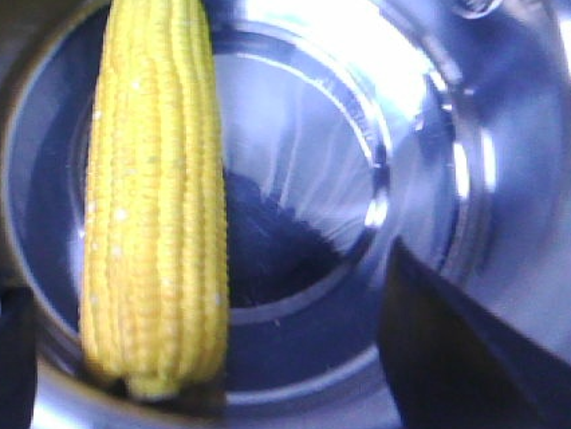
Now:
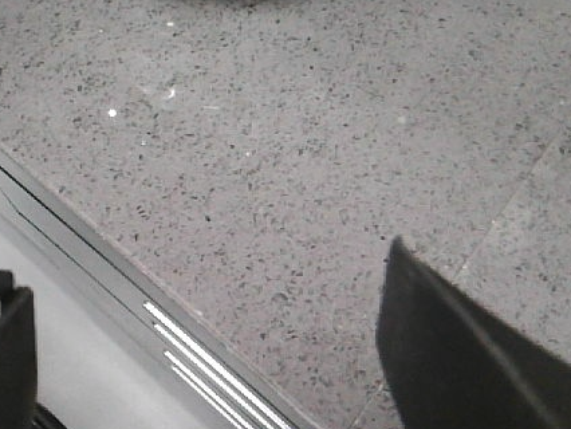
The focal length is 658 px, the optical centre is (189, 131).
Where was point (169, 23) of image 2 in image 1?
out of view
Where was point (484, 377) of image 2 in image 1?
on the gripper
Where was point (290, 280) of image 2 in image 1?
out of view
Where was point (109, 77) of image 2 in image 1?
out of view
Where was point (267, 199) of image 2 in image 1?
out of view
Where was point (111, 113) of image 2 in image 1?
out of view
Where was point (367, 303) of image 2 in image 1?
out of view
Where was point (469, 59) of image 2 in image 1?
out of view
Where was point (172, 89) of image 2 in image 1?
out of view
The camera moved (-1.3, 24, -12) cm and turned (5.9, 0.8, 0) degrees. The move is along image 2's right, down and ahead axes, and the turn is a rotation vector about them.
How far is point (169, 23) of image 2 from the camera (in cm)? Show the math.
In image 1: out of view, so can't triangulate
Depth ~ 36.4 cm
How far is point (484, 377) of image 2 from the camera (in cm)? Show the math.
In image 1: it moves with the camera, so can't triangulate
Depth ~ 7.9 cm
